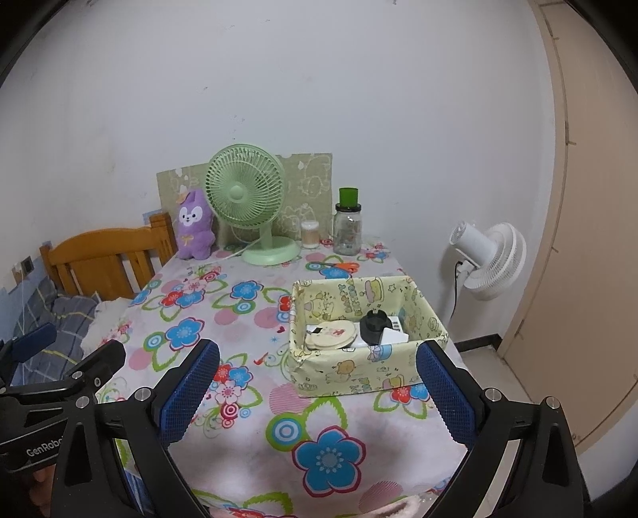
How far does the camera sit from the point at (485,191)? Round it.
Answer:
75 cm
What's the camera's distance to the point at (348,462)? Round it.
Answer:
22 cm
The point at (504,276) and the point at (437,328): which of them is farther from the lens?
Answer:
The point at (504,276)
Relative to the camera, is the point at (224,277) nearer than the point at (327,317)? Return a boolean.
Answer:
False
need distance the point at (327,317) to the point at (485,191)
Round it.
Answer:
81 cm
Could you estimate how far the point at (450,104) is from the camera? Round it.
Answer:
59 cm
